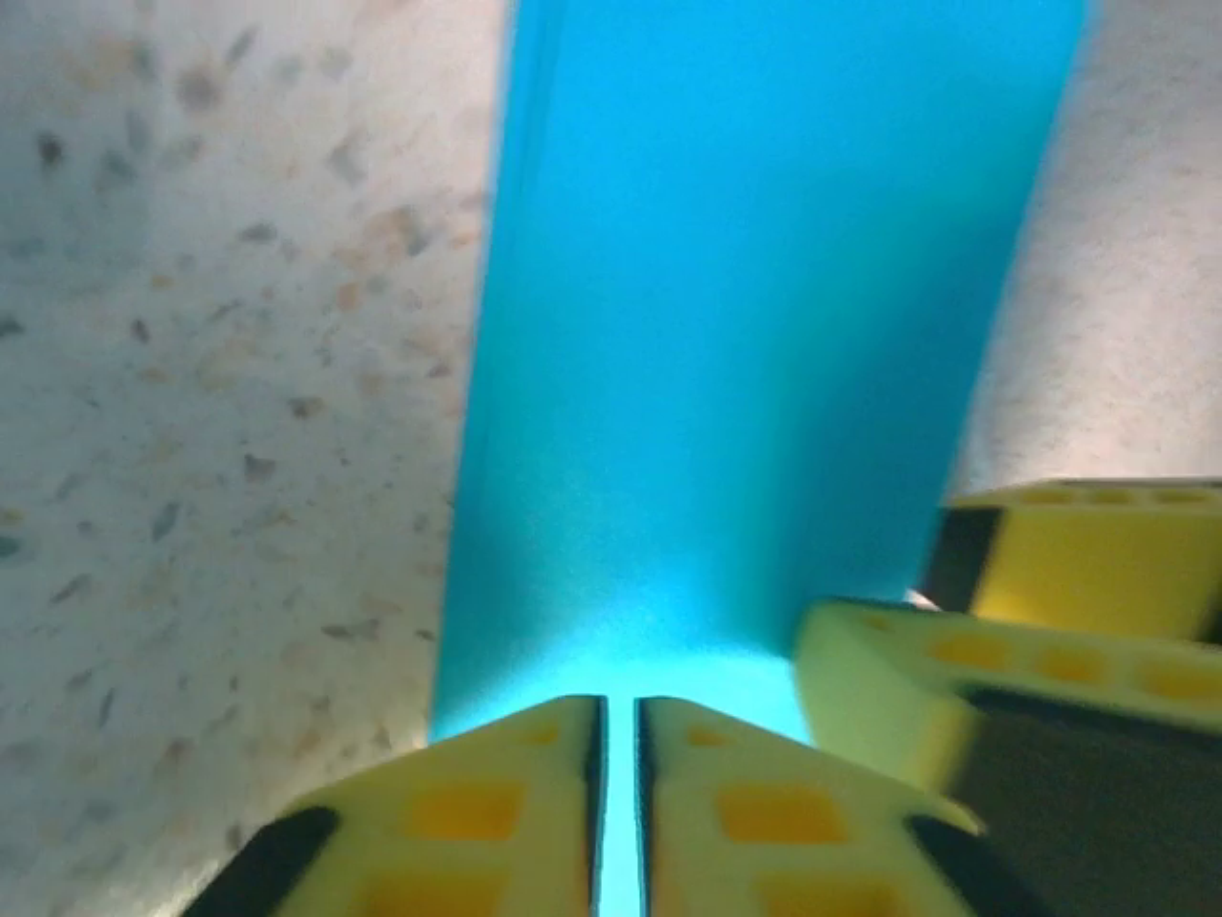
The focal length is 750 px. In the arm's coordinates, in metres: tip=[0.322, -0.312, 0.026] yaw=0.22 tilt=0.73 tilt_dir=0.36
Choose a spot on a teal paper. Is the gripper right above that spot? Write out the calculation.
Teal paper: at (766, 344)
Spot straight below the gripper: (549, 672)
Offset right in the picture ≈ 0.039 m
Offset up in the picture ≈ 0.041 m
Picture right, in the arm's axes = (cos(yaw), sin(yaw)) = (cos(0.22), sin(0.22)) = (0.976, 0.218)
Picture up, in the arm's axes = (-sin(yaw), cos(yaw)) = (-0.218, 0.976)
Move = offset right × picture right + offset up × picture up = 0.039 × (0.976, 0.218) + 0.041 × (-0.218, 0.976) = (0.029, 0.049) m
Goal = tip + move = (0.322, -0.312) + (0.029, 0.049) = (0.351, -0.263) m
Distance to move = √(0.029² + 0.049²) = 0.057 m
Lined up (within 0.02 m)? 0.057 ≥ 0.02, so no
